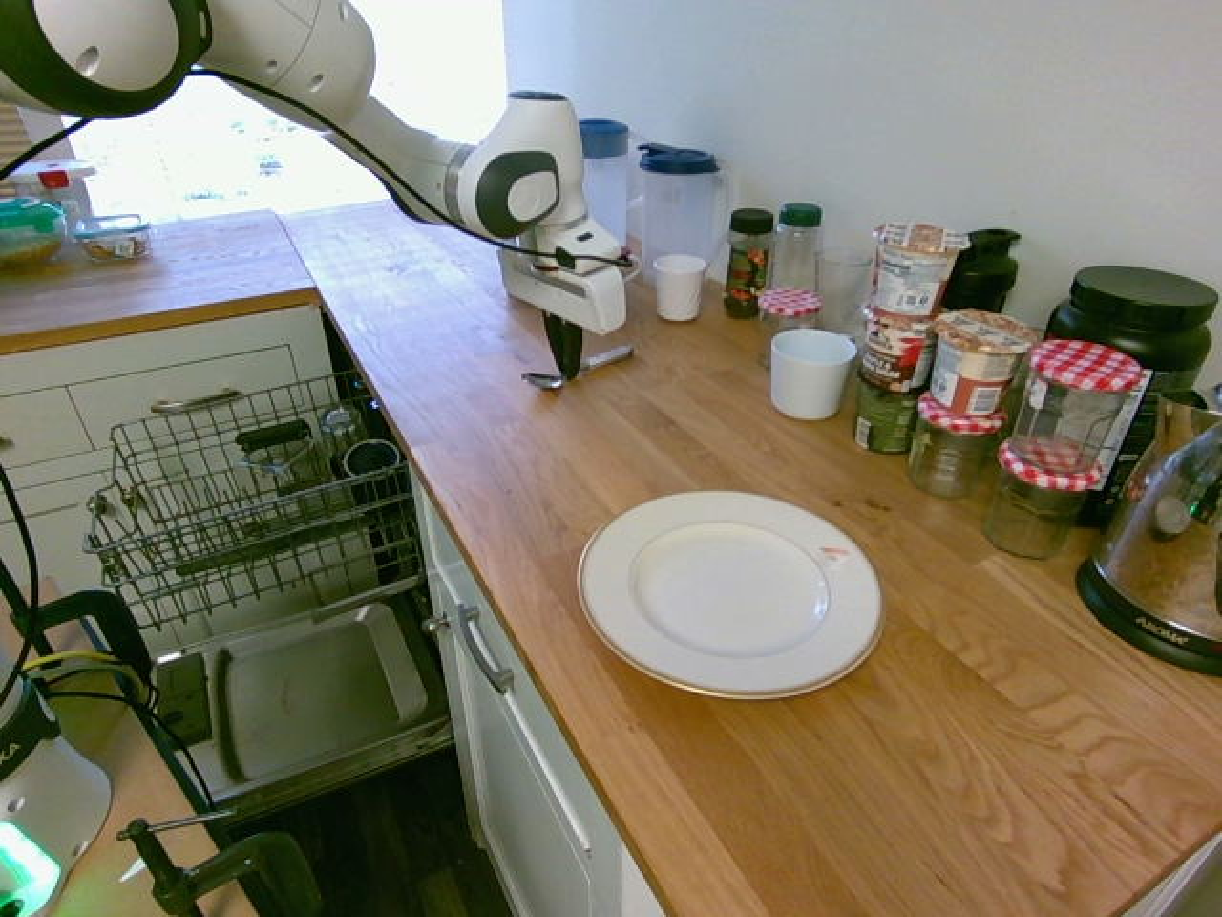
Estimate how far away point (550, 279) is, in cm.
88.7
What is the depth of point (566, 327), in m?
0.919
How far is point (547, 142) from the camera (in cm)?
75.6
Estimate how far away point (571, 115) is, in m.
0.771
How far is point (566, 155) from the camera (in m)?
0.778
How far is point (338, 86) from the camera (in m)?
0.551
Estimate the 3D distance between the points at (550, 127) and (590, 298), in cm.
18.2
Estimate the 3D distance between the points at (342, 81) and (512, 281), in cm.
41.2
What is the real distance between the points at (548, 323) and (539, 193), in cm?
22.1
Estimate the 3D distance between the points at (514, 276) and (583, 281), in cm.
15.7
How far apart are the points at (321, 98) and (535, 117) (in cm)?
25.1
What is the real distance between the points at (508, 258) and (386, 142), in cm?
23.2
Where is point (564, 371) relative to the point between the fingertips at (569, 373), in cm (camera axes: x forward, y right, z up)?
-0.3, -0.8, 0.2
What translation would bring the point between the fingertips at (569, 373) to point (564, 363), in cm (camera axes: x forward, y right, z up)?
-0.9, -0.7, 1.2
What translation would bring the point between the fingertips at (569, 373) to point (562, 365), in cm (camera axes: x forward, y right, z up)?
-1.0, -1.0, 0.9
